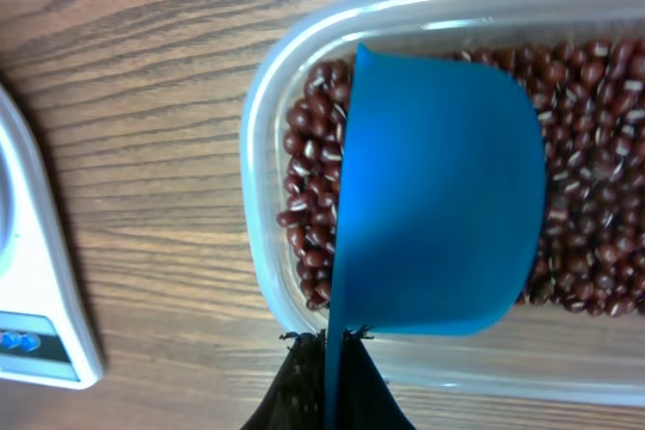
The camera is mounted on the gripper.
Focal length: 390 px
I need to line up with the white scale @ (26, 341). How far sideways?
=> 19.3 cm to the left
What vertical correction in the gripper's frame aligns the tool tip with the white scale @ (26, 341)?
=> 9.9 cm down
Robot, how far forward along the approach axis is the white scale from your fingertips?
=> 11.0 cm
